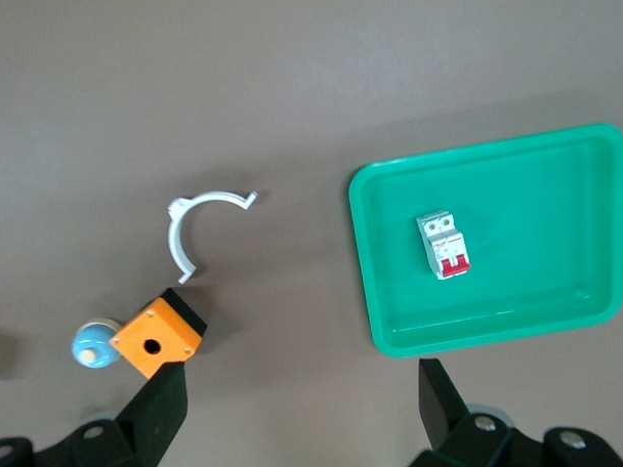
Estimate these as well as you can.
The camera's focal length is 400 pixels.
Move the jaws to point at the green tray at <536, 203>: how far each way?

Roughly 28.1 centimetres right and 4.5 centimetres up.

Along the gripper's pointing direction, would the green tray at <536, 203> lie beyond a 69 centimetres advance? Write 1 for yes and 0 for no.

0

